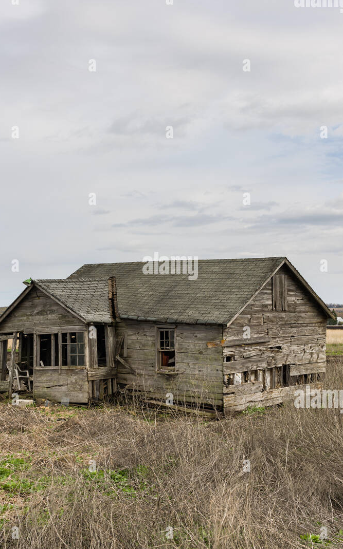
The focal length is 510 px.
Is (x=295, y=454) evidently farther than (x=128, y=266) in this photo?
No

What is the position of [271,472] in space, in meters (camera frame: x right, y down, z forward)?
(1.81, 3.58, 9.15)

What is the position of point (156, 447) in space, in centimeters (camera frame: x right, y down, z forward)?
(-30, 352, 1029)

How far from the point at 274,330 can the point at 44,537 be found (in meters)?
13.1

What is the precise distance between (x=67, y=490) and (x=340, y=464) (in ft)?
18.0

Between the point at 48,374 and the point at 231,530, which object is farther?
the point at 48,374

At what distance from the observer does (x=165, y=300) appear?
1867 centimetres

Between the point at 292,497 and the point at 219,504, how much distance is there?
1.74 metres

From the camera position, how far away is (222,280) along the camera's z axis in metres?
18.5

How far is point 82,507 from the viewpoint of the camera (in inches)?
265

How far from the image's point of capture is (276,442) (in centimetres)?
1102

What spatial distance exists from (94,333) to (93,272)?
6.75 meters

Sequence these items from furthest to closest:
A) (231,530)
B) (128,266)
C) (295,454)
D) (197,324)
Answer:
(128,266) > (197,324) > (295,454) > (231,530)

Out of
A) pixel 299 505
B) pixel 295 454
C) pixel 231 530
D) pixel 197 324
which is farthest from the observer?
pixel 197 324

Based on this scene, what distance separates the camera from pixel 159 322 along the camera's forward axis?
17.8 metres

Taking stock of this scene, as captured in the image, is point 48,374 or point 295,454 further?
point 48,374

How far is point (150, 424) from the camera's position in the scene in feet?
44.6

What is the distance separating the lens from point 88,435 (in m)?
12.2

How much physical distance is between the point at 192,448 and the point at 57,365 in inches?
405

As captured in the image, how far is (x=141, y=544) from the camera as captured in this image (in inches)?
242

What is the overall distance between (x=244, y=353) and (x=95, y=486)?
967 centimetres

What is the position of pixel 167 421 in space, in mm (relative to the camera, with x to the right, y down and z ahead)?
(-109, 3918, 13486)

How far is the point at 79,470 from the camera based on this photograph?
919 centimetres
